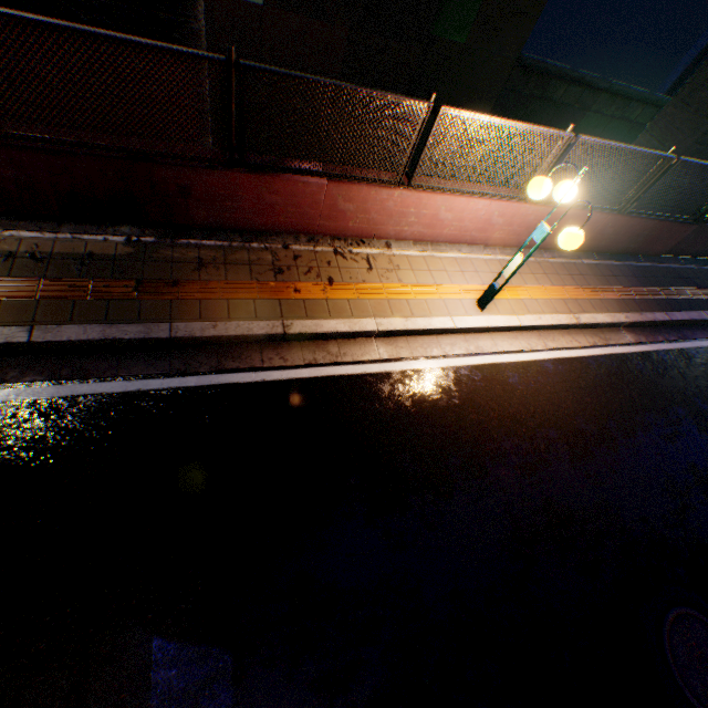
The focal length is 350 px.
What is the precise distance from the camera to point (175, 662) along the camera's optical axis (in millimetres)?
2957

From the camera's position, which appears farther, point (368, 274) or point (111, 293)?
point (368, 274)

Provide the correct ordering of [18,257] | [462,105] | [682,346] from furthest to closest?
[462,105]
[682,346]
[18,257]

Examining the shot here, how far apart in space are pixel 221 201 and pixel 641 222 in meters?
8.59

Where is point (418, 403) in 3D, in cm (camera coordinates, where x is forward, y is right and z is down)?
(500, 91, 70)

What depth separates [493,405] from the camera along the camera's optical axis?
5.34 meters

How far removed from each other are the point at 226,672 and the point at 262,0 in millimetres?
16606

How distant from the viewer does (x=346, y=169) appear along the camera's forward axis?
5066 mm

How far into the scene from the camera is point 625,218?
746 centimetres

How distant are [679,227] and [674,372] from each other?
369 cm

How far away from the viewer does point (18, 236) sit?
451 cm

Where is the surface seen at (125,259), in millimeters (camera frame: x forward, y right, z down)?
(4754, -3068, -1270)

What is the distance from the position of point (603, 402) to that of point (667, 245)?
5613mm

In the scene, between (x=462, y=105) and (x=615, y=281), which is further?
(x=462, y=105)

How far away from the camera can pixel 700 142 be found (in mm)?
8375

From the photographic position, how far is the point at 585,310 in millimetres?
6973

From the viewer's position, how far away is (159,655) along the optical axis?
116 inches

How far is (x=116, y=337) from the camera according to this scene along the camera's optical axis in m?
4.12

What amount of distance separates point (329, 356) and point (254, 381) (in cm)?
108

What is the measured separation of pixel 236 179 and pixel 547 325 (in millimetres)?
5692

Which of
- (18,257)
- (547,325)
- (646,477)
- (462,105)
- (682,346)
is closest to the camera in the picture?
(18,257)

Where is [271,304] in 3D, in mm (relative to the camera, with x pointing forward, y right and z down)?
(4992, -1162, -694)

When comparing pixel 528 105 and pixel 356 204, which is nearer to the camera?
pixel 356 204
